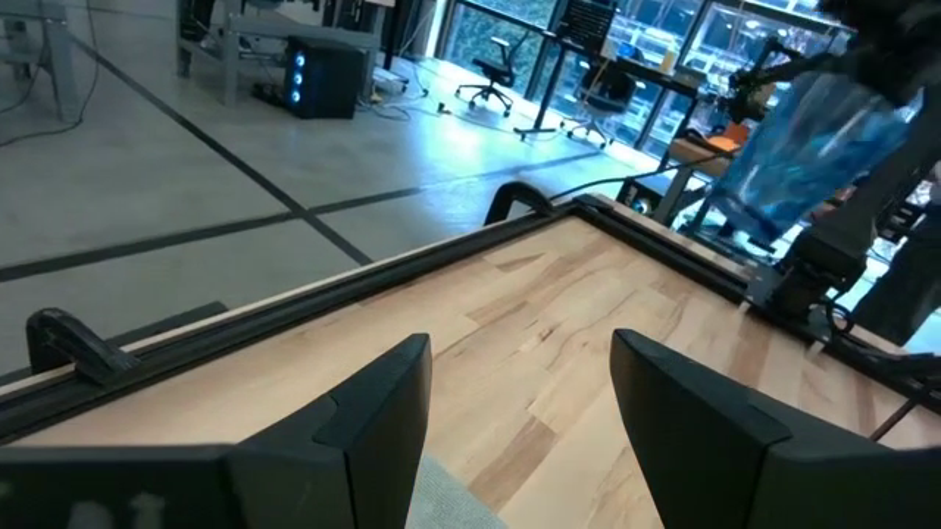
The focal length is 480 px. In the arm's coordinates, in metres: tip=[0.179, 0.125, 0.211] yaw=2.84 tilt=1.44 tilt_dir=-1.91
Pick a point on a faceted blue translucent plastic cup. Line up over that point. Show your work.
Faceted blue translucent plastic cup: pixel (834, 127)
Going straight down, the gripper lands: below the picture
Error right in the picture ≈ 0.243 m
Error up in the picture ≈ 0.272 m
Picture right, in the arm's axes = (cos(yaw), sin(yaw)) = (cos(2.84), sin(2.84)) = (-0.955, 0.297)
Picture up, in the arm's axes = (-sin(yaw), cos(yaw)) = (-0.297, -0.955)
Move = error right × picture right + error up × picture up = 0.243 × (-0.955, 0.297) + 0.272 × (-0.297, -0.955) = (-0.313, -0.188) m
Target = tip + move = (0.179, 0.125) + (-0.313, -0.188) = (-0.134, -0.063) m
Distance to move = √((-0.313)² + (-0.188)²) = 0.365 m
Lined up before the move (within 0.02 m)? 0.365 ≥ 0.02, so no
